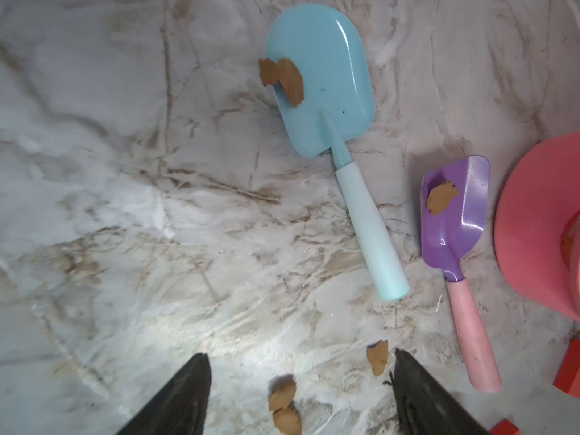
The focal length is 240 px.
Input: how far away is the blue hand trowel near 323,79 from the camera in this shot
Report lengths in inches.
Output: Somewhere near 7 in.
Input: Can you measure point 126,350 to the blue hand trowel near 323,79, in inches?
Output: approx 9 in
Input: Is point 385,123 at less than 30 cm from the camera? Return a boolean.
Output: true
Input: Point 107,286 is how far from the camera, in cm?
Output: Estimated at 17 cm.
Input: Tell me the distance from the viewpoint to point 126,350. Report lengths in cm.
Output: Around 17 cm.
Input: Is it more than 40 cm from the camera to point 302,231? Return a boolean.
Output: false
